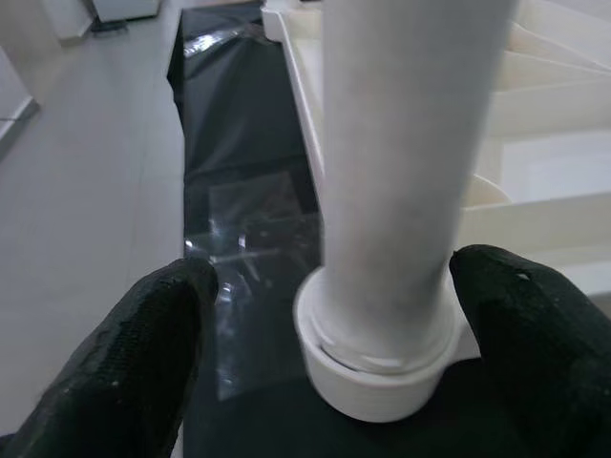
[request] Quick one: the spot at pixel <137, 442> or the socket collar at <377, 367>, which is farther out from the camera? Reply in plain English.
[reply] The socket collar at <377, 367>, it's more distant.
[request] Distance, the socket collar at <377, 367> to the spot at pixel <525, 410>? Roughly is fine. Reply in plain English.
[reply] ~5 centimetres
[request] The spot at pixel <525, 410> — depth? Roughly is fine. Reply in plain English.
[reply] 7 centimetres, roughly.
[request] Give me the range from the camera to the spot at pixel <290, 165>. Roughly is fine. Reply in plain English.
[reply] 25 centimetres or so.
